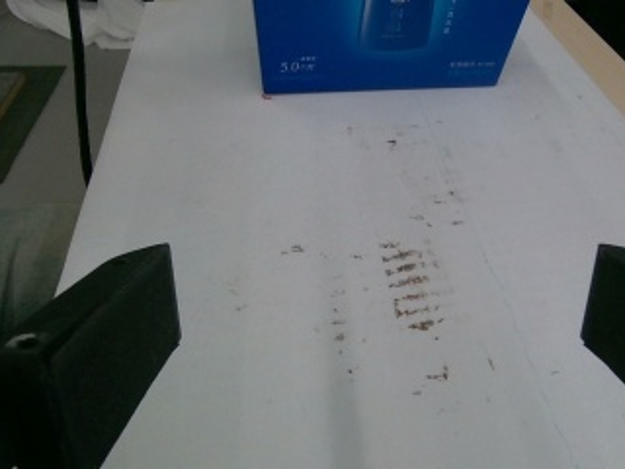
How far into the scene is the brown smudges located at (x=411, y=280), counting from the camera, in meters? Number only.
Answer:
0.294
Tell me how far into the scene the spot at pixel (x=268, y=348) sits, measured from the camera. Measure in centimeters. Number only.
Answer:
26.6
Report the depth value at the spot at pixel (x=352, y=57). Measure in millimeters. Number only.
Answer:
399
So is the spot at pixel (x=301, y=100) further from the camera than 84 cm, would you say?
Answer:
No.
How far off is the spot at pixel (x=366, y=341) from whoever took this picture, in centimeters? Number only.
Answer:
26.7
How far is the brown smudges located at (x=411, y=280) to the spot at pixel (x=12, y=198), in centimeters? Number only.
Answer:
131.2
